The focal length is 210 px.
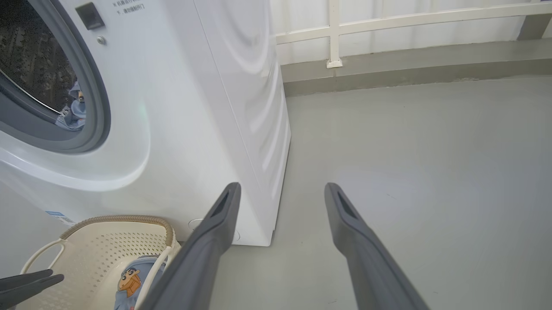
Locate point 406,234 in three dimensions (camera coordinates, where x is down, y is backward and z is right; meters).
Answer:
(0.160, -0.412, 0.260)

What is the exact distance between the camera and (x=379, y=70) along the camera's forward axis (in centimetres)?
84.0

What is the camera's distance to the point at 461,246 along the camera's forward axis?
37.3cm

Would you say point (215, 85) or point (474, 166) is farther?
point (474, 166)

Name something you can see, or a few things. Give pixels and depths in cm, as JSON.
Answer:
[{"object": "low kerb", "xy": [388, 65], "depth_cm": 87.2}]

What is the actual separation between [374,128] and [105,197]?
0.741 m

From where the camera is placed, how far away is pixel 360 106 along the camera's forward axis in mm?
811

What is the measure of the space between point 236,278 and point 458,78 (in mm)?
1056

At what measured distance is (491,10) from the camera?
736mm

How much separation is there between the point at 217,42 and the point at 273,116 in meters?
0.250

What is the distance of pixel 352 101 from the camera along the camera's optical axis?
33.58 inches

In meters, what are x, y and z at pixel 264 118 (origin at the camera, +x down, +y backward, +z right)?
(-0.072, -0.419, -0.023)

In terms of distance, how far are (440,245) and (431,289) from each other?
8.9 centimetres

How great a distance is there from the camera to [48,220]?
0.662m

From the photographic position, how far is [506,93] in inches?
27.55

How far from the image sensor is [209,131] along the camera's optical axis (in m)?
0.244

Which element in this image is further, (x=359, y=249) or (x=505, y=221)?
(x=505, y=221)
